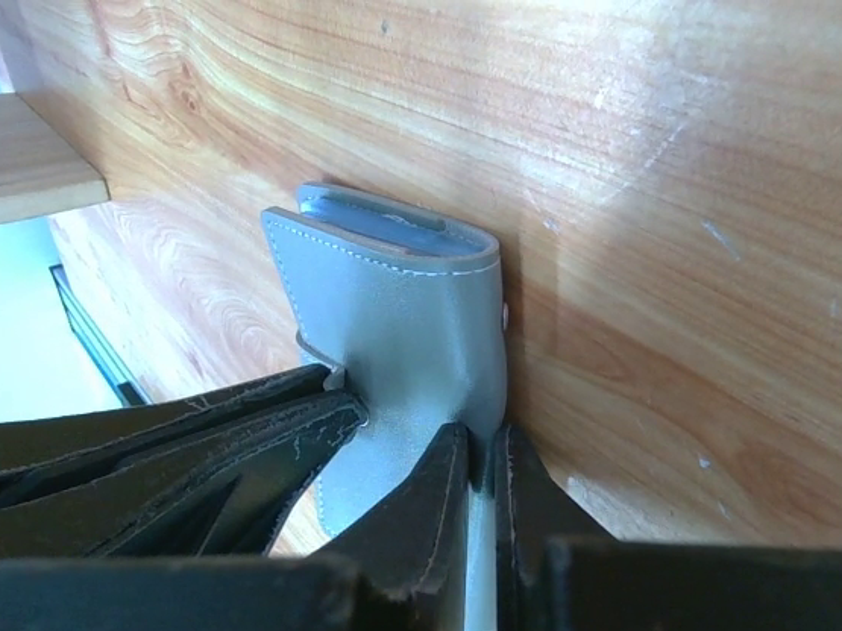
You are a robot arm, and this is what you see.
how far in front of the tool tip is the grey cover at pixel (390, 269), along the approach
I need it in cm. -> 1.4
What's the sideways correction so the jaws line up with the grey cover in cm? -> 1.2 to the left
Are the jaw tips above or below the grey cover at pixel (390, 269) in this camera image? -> below
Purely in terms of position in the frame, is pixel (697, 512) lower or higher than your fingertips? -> lower
